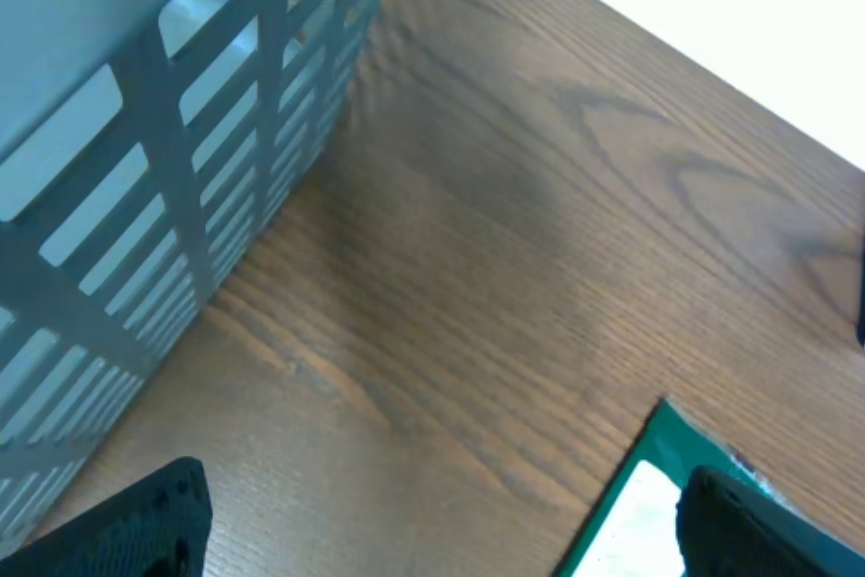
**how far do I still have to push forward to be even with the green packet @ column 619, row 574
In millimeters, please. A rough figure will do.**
about 149 millimetres

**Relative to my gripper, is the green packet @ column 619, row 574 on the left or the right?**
right

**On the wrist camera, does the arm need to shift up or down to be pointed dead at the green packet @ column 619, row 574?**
down

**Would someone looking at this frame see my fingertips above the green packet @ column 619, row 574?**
yes

